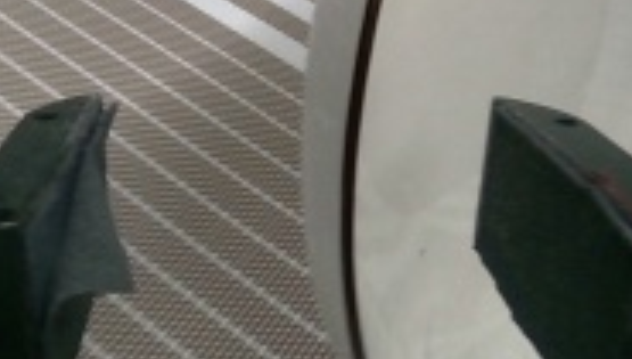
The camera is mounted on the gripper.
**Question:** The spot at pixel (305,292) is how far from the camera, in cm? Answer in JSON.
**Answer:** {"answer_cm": 19.5}

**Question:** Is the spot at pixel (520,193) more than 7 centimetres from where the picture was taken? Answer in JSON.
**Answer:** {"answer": true}

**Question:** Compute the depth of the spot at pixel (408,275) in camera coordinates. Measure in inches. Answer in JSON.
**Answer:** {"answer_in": 5.9}

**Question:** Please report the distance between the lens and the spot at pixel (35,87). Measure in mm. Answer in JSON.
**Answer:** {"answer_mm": 212}

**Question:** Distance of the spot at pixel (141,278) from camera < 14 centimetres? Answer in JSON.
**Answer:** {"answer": false}

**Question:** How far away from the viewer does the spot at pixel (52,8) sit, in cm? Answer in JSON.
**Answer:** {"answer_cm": 23.5}

